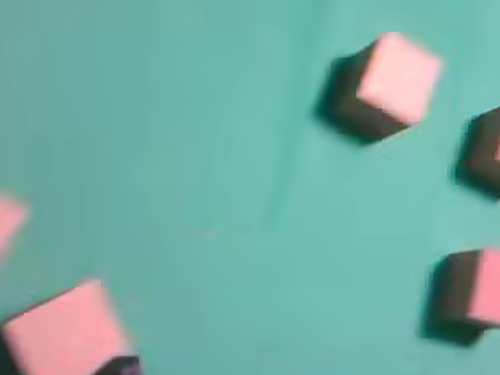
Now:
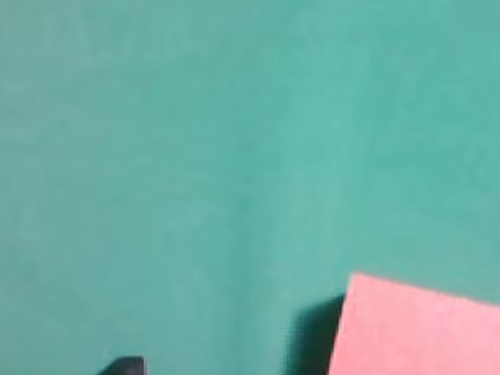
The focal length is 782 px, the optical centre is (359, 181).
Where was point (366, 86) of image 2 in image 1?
out of view
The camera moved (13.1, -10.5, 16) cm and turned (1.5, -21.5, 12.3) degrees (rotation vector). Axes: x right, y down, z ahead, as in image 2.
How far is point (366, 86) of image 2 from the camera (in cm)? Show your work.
Same point in image 1: out of view, so can't triangulate
Depth ≈ 17.6 cm
